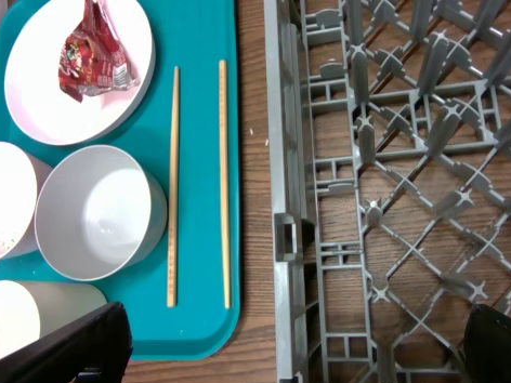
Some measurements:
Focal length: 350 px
In a 180-degree rotated copy of this photo, is the gripper to the right of the red wrapper? Answer in JSON.
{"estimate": "no"}
If I rotate the picture 270 degrees clockwise, is the gripper below or above the red wrapper? Answer in JSON.
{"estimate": "above"}
